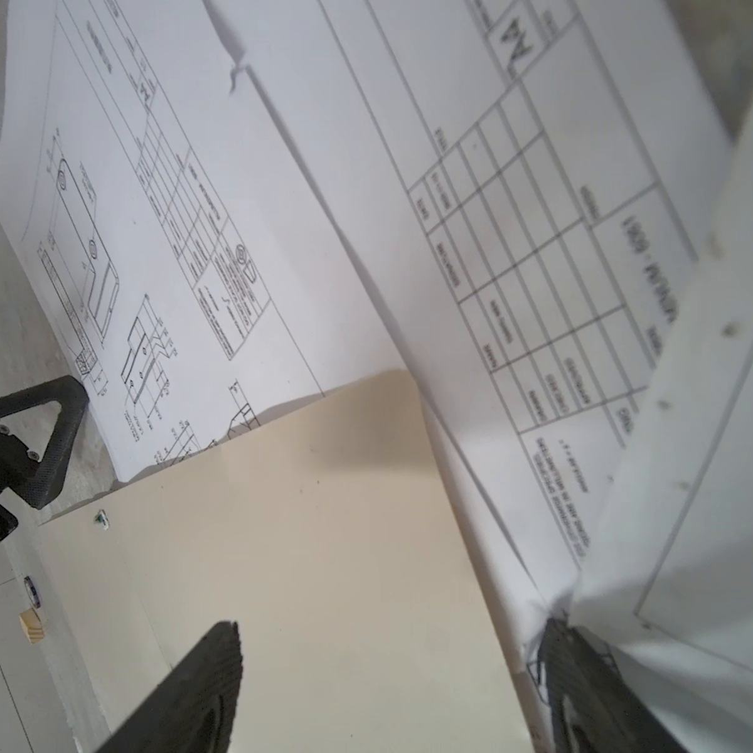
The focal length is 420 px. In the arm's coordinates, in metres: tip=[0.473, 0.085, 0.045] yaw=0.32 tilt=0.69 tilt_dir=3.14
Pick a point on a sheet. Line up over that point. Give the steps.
Sheet: at (507, 139)
Going straight down, the gripper lands at: (441, 583)
Offset right in the picture: about 0.015 m
Offset up in the picture: about 0.095 m
Picture right, in the arm's axes = (cos(yaw), sin(yaw)) = (cos(0.32), sin(0.32)) = (0.949, 0.315)
Picture up, in the arm's axes = (-sin(yaw), cos(yaw)) = (-0.315, 0.949)
Move = offset right * picture right + offset up * picture up = 0.015 * (0.949, 0.315) + 0.095 * (-0.315, 0.949) = (-0.016, 0.095) m
Target = tip + move = (0.473, 0.085) + (-0.016, 0.095) = (0.457, 0.180) m
Length of the move = sqrt((-0.016)^2 + 0.095^2) = 0.096 m
Lined up before moving (within 0.02 m)? 0.096 >= 0.02, so no
